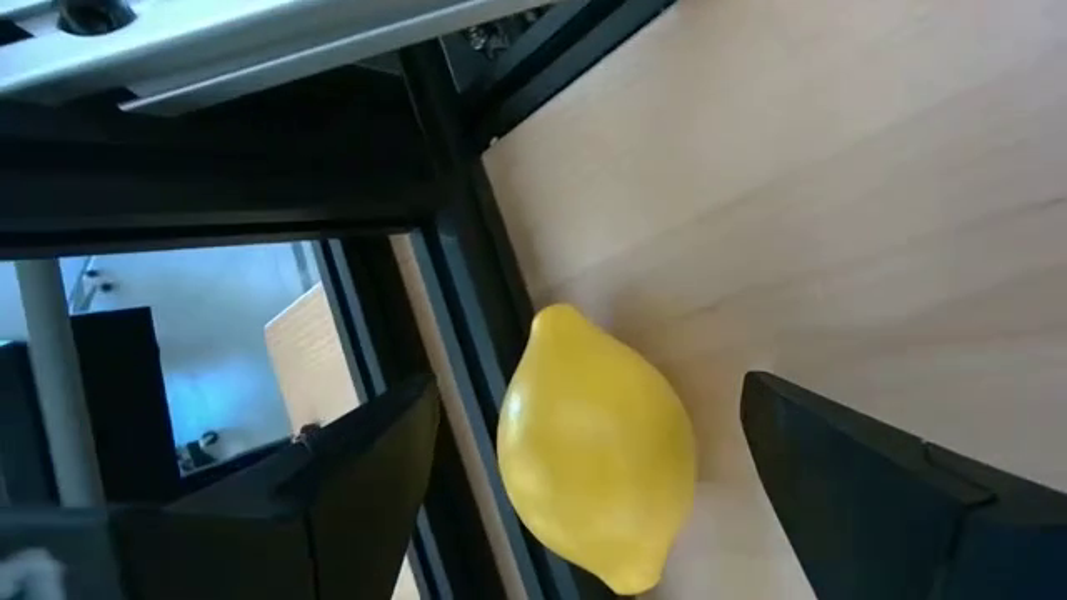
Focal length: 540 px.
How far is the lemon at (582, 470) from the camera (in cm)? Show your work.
Physical span: about 4.7 cm
Endpoints: (538, 538), (651, 364)
Apparent span = sqrt((651 - 538)^2 + (538 - 364)^2) = 207 px
Distance from the camera = focal length * physical span / apparent span = 540 * 4.7 / 207 = 12.3 cm
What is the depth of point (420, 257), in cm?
16.7
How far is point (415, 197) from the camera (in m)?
0.156
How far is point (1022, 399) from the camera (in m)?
0.086
